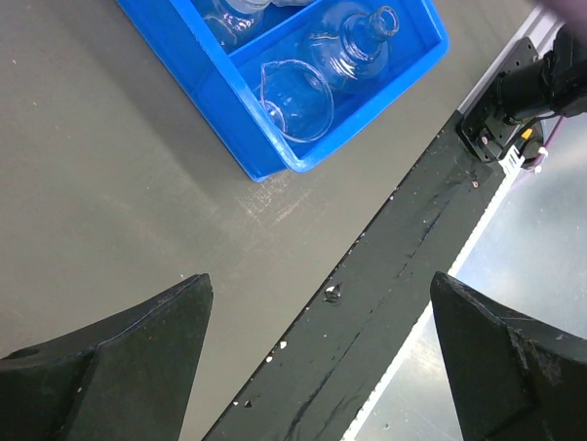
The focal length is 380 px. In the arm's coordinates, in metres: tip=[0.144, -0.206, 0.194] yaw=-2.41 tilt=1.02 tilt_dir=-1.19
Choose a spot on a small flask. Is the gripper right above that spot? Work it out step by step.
Small flask: at (345, 44)
Spot straight below the gripper: (213, 271)
Error right in the picture ≈ 0.087 m
Error up in the picture ≈ 0.181 m
Picture right, in the arm's axes = (cos(yaw), sin(yaw)) = (cos(-2.41), sin(-2.41)) = (-0.744, -0.668)
Picture up, in the arm's axes = (-sin(yaw), cos(yaw)) = (0.668, -0.744)
Move = error right × picture right + error up × picture up = 0.087 × (-0.744, -0.668) + 0.181 × (0.668, -0.744) = (0.056, -0.193) m
New position = tip + move = (0.144, -0.206) + (0.056, -0.193) = (0.200, -0.399) m
Distance to move = √(0.056² + (-0.193)²) = 0.201 m
Lined up (within 0.02 m)? 0.201 ≥ 0.02, so no
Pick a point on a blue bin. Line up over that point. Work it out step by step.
Blue bin: at (219, 80)
Spot straight below the gripper: (213, 271)
Error right in the picture ≈ -0.014 m
Error up in the picture ≈ 0.125 m
Picture right, in the arm's axes = (cos(yaw), sin(yaw)) = (cos(-2.41), sin(-2.41)) = (-0.744, -0.668)
Picture up, in the arm's axes = (-sin(yaw), cos(yaw)) = (0.668, -0.744)
Move = error right × picture right + error up × picture up = -0.014 × (-0.744, -0.668) + 0.125 × (0.668, -0.744) = (0.094, -0.084) m
New position = tip + move = (0.144, -0.206) + (0.094, -0.084) = (0.238, -0.290) m
Distance to move = √(0.094² + (-0.084)²) = 0.126 m
Lined up to begin with (within 0.02 m)? 0.126 ≥ 0.02, so no
